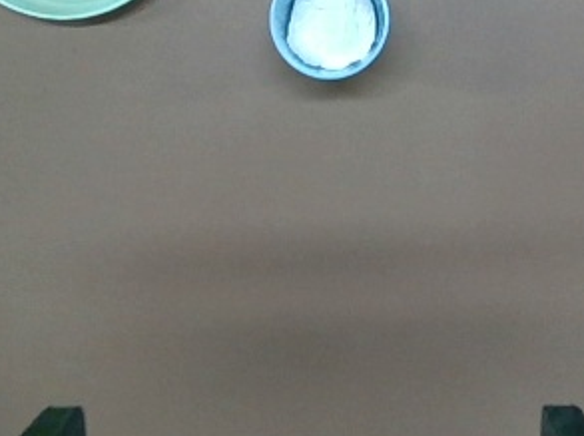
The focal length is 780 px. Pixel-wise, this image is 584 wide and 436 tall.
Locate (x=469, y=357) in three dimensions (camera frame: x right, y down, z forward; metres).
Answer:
(0.147, 0.114, 0.640)

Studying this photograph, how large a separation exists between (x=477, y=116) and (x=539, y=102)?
5.0cm

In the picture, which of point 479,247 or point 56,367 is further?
point 56,367

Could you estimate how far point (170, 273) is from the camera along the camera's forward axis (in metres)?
0.65

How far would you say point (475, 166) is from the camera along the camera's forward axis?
60.9 cm

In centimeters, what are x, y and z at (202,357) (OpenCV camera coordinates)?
(-7.2, 11.3, 66.4)

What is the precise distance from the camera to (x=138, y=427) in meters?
0.68

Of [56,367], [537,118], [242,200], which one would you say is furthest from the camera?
[56,367]

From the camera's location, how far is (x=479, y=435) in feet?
2.14

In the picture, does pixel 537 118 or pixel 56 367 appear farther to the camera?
pixel 56 367

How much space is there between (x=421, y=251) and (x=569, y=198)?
0.13m

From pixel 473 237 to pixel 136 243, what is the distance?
0.27 meters

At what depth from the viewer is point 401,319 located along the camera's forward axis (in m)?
0.64

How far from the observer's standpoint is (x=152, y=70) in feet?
2.04

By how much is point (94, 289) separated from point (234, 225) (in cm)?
12.8

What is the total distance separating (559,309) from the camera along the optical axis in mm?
624

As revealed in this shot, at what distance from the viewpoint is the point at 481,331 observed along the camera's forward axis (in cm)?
63.5

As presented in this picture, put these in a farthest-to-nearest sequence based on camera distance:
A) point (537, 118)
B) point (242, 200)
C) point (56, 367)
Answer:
point (56, 367), point (242, 200), point (537, 118)

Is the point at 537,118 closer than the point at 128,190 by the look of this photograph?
Yes

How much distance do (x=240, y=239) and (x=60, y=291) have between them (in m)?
0.16

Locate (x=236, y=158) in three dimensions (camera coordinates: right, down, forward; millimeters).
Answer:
(-44, -49, 628)

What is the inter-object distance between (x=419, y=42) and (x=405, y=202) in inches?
5.05

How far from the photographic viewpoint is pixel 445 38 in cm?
59.2
